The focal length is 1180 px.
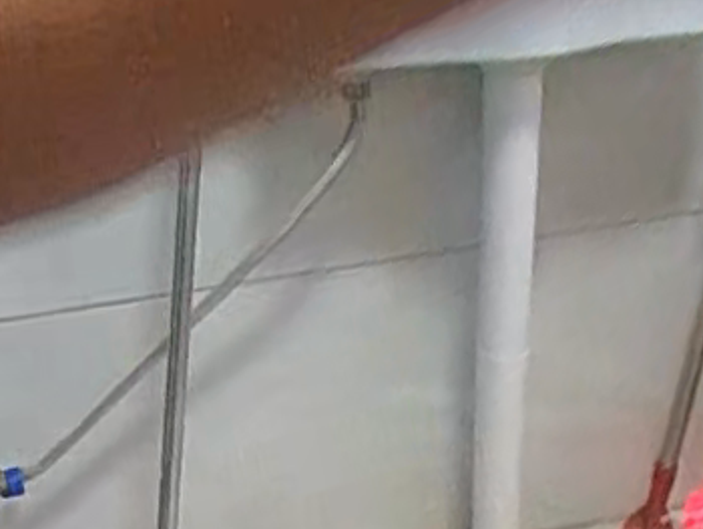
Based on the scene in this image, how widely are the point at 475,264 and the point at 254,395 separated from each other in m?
0.241

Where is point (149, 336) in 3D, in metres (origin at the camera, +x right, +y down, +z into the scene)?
(-0.179, 0.064, 1.037)

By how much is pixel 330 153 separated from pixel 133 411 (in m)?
0.315

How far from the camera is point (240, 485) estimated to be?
1156 mm

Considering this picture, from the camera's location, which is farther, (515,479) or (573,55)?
(515,479)

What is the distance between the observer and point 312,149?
0.927 metres

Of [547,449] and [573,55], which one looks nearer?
[573,55]

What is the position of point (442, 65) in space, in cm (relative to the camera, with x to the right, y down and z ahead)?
(6.9, -15.0, 92.0)

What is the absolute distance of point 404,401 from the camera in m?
1.174

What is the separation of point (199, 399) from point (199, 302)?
120mm

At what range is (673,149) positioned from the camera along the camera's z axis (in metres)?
1.086

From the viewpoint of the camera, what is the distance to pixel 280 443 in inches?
45.27

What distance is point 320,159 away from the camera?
938 millimetres

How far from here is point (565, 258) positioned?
1131mm

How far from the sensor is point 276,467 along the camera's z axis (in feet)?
3.804

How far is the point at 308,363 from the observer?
1.116m

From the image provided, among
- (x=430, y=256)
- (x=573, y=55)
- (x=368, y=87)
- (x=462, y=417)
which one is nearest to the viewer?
(x=368, y=87)

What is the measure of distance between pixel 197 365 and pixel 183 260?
13.2cm

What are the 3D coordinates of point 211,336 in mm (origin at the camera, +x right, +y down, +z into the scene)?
(-125, 65, 1053)

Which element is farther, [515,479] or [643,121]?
[515,479]

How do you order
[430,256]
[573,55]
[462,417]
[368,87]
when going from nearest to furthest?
[368,87] → [573,55] → [430,256] → [462,417]

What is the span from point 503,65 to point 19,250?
0.410 m

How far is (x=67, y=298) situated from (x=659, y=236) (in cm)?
55.2
